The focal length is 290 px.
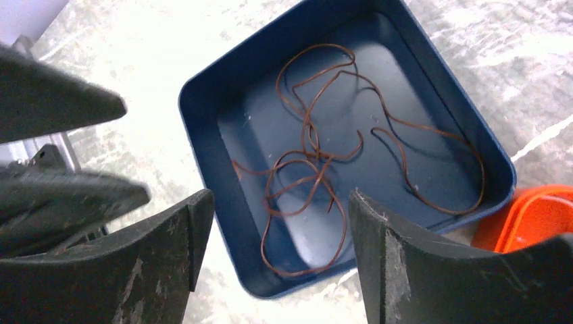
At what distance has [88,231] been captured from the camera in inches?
4.70

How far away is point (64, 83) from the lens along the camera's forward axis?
5.34 inches

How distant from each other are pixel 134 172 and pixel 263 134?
16.4 centimetres

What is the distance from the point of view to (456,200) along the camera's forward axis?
0.212 m

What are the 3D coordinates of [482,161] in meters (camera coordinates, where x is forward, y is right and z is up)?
(0.201, 0.131, -0.001)

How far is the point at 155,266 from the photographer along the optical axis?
0.284 feet

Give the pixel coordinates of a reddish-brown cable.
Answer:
(317, 162)

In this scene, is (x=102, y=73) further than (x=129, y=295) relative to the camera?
Yes

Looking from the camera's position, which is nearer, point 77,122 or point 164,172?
point 77,122

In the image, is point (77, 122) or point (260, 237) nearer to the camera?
point (77, 122)

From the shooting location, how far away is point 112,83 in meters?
0.358

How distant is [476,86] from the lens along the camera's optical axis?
218mm

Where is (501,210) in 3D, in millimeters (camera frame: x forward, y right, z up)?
(172, 124, -30)

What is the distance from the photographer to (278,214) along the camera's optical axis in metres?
0.260

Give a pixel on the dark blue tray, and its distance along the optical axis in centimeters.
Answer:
(203,128), 26.2 centimeters

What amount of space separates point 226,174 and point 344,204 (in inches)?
4.17

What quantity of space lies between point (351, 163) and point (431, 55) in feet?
0.323

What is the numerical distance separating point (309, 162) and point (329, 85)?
70 millimetres

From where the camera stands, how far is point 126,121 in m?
0.342
